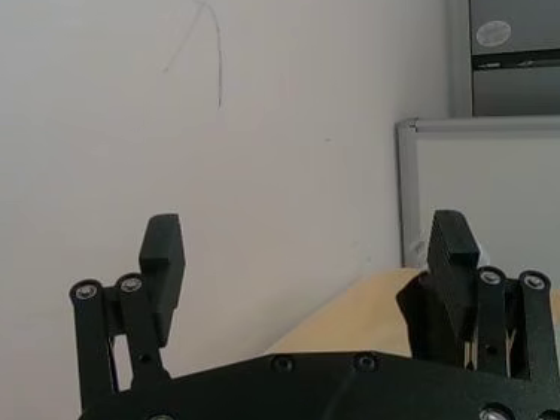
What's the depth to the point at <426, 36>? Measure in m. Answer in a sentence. That's 1.042 m.
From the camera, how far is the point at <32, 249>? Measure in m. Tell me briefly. Looks like 0.465 m.
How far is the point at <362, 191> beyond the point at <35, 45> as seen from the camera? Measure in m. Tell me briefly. 0.449 m more distance.
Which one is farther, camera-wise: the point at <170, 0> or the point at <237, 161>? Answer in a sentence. The more distant is the point at <237, 161>.
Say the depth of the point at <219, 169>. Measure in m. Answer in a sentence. That's 0.634 m.
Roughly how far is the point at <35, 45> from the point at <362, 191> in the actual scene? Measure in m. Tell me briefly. Around 0.557 m.
